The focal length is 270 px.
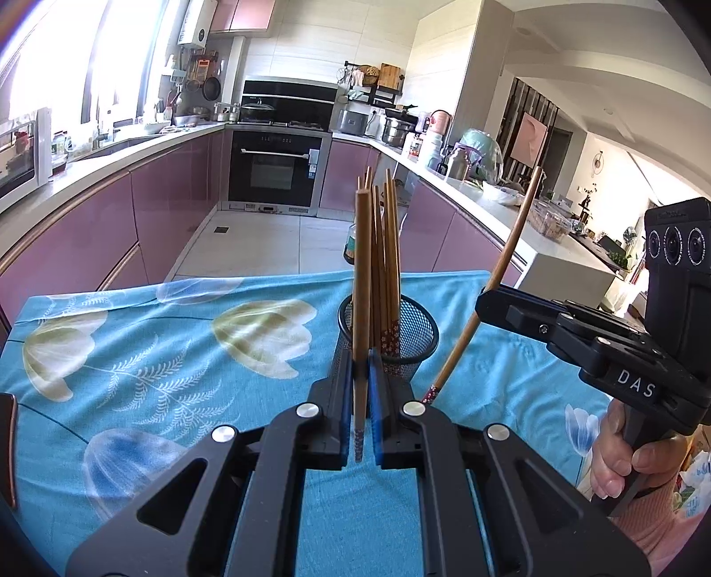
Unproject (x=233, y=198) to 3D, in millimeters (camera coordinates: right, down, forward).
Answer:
(-1102, -783, 2147)

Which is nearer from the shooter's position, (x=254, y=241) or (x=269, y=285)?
(x=269, y=285)

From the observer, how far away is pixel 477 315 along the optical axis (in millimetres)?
135

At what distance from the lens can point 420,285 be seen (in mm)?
470

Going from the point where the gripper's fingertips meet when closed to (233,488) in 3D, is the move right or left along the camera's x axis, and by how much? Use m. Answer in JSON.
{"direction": "left", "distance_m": 0.032}

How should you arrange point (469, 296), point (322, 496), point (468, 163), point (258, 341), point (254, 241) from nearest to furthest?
point (322, 496)
point (258, 341)
point (469, 296)
point (468, 163)
point (254, 241)

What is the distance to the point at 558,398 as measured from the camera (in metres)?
0.304

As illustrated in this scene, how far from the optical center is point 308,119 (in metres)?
2.172

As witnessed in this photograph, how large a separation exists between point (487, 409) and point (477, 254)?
2.084ft

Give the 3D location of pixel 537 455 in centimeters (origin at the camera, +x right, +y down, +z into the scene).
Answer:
(4.9, 4.6, 5.2)

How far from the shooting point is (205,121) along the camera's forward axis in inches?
71.91

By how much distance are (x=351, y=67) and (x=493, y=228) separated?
2.395 meters

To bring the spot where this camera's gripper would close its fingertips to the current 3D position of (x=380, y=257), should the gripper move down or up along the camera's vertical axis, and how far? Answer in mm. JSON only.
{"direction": "up", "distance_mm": 62}

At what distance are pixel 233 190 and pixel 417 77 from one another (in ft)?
6.379

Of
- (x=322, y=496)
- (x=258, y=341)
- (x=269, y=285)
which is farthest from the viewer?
(x=269, y=285)

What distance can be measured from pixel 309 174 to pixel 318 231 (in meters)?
0.513

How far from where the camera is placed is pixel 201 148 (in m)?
1.439

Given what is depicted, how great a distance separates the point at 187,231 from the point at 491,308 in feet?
6.050

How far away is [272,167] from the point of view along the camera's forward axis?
2.065 m

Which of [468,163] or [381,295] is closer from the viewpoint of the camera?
[381,295]

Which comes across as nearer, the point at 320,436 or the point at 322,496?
the point at 320,436

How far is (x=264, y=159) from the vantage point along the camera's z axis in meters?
2.005

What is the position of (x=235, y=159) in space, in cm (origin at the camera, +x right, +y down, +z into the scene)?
(-101.6, -106.2, 193.3)

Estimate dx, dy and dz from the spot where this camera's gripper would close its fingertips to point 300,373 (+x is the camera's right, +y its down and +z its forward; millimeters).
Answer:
(-61, 57, 146)

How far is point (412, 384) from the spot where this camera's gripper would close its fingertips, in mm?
192

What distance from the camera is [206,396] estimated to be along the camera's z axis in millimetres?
222

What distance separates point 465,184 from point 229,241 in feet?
5.168
